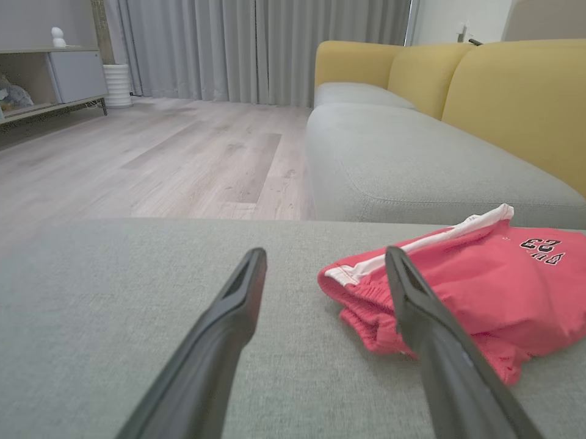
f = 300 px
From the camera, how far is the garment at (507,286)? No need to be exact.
20 cm
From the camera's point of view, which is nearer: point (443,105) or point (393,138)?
Point (393,138)
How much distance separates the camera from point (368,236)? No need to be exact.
34 cm
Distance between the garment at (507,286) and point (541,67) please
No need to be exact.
97 cm
